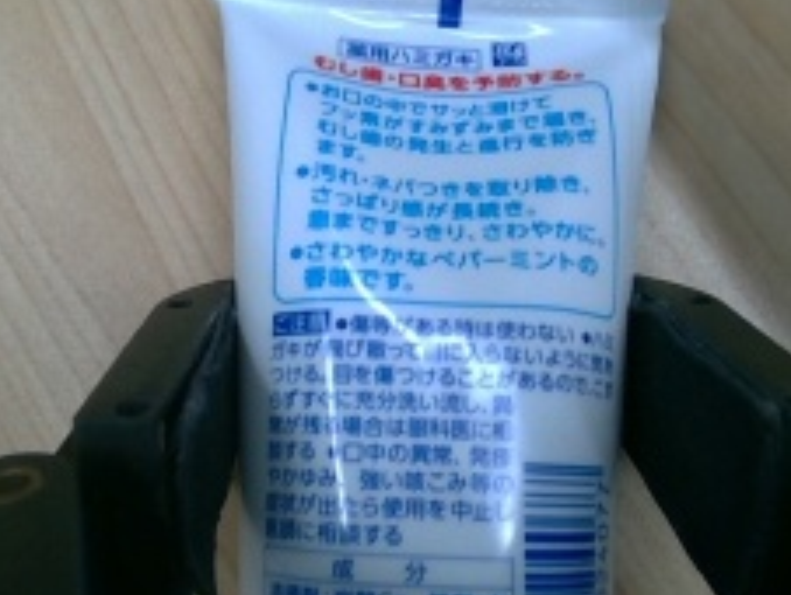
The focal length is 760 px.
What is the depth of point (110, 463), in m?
0.064
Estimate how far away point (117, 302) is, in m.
0.108
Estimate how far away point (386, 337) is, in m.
0.080
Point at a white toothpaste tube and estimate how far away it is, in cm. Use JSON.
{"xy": [446, 89], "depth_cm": 8.6}
